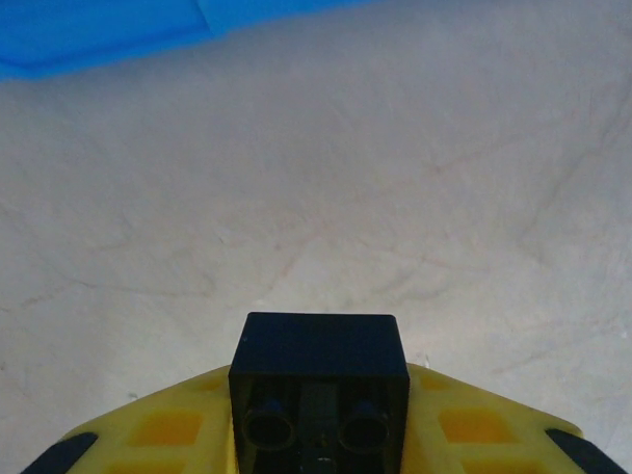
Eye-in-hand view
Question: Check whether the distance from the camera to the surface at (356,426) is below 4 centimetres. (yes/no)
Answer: No

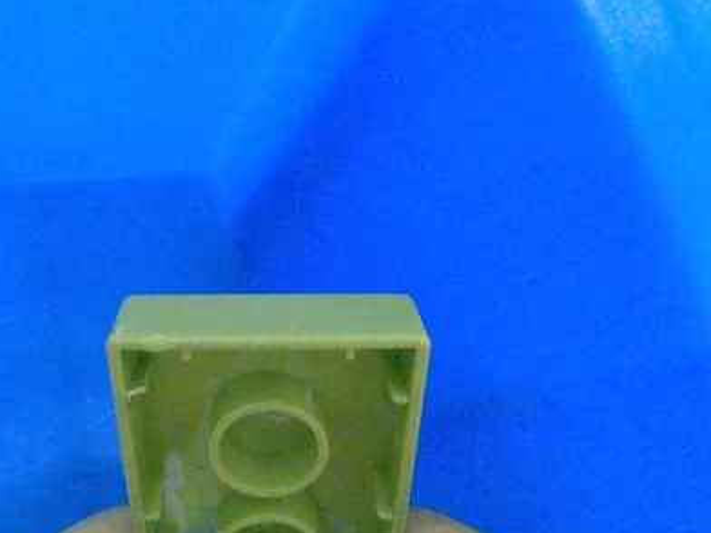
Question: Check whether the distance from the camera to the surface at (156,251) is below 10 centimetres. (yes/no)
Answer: No

